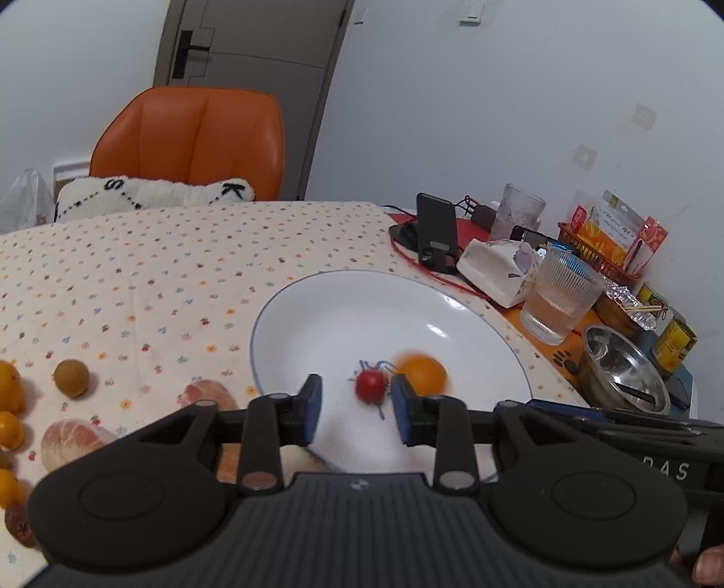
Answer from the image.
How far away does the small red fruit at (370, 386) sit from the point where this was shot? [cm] 21.7 cm
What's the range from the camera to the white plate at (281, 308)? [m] 0.241 m
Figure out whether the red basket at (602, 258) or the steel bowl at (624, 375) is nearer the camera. the steel bowl
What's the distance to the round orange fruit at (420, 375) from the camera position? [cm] 21.7 cm
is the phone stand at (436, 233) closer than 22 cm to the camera no
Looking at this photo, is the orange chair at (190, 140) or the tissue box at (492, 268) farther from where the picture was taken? the orange chair
